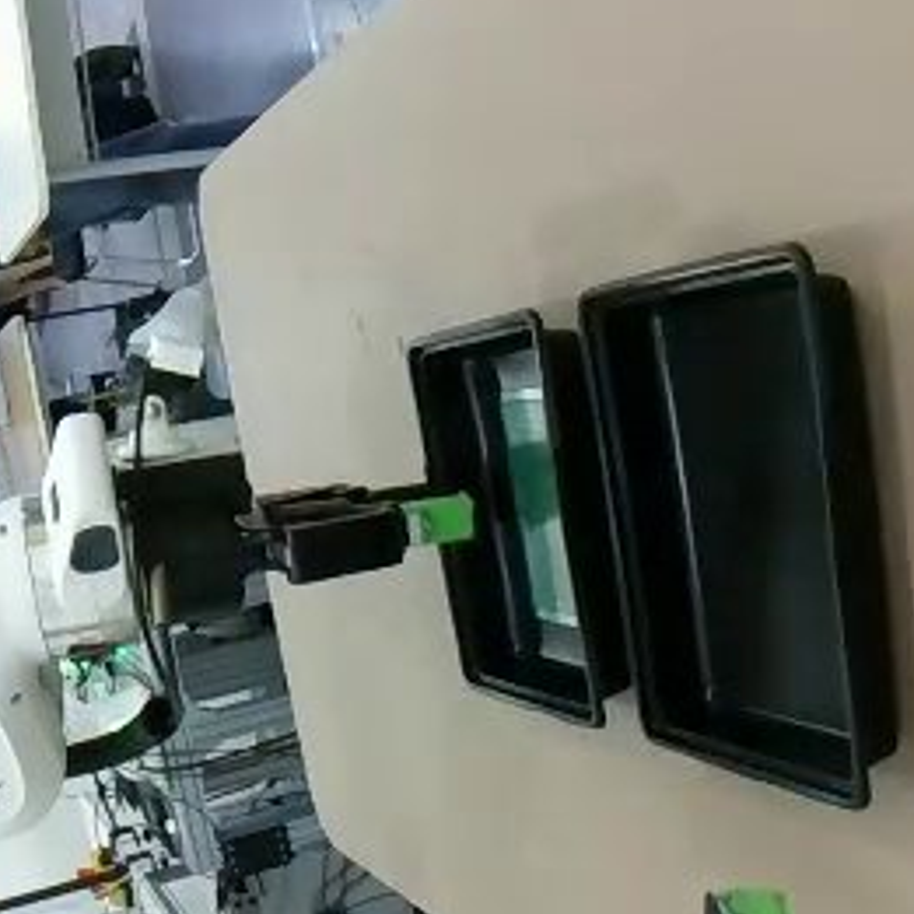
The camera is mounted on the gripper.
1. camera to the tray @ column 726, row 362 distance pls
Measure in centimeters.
46.0
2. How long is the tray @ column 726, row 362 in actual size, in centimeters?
19.0
